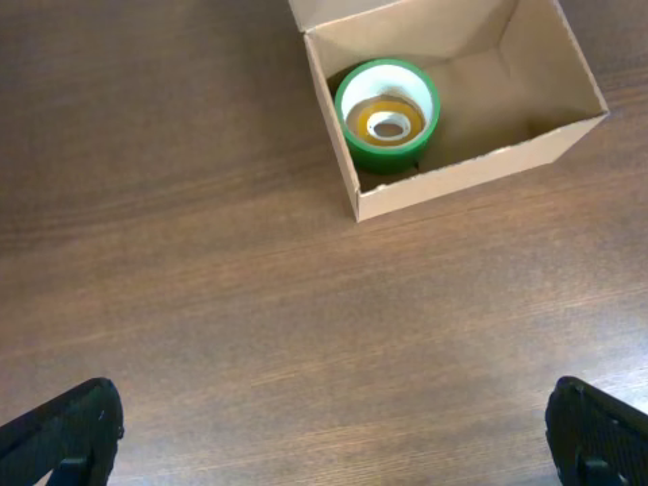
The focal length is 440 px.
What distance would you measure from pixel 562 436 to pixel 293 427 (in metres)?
0.328

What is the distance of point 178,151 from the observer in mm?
443

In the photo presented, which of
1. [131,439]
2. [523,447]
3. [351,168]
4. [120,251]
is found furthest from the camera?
[120,251]

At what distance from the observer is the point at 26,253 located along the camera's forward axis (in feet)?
1.440

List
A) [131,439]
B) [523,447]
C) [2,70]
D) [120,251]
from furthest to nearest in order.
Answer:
1. [2,70]
2. [120,251]
3. [131,439]
4. [523,447]

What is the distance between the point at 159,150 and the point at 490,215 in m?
0.329

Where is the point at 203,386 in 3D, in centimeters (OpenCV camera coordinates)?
(-10.9, 13.0, 39.8)

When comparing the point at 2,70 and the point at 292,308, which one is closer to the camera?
the point at 292,308

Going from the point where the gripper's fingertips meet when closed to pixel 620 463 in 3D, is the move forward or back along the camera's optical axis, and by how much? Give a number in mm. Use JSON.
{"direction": "back", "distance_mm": 24}

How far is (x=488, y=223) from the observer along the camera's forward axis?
0.399m

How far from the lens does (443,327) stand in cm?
38.6

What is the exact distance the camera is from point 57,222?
1.450ft

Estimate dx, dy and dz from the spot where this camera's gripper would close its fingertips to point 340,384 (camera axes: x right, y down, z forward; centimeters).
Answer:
(1.3, 9.1, 29.1)

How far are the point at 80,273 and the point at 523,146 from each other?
0.412m

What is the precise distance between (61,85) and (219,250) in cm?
25.6

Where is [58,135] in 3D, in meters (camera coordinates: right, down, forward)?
(-0.274, -0.111, 0.460)

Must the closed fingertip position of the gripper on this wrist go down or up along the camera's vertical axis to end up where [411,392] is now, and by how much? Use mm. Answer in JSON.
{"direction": "down", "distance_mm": 96}

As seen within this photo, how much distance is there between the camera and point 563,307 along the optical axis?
0.379 m

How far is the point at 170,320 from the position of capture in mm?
412

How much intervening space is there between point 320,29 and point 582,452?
1.135 ft

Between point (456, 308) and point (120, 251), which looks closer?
point (456, 308)

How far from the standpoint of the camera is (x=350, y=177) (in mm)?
332

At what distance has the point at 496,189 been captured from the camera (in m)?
0.404

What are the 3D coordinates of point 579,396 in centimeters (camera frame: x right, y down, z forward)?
(4.9, 3.0, 8.2)

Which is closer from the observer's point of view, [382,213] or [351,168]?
[351,168]

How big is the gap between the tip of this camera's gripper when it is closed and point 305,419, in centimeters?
31.3

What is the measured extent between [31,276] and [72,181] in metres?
0.100
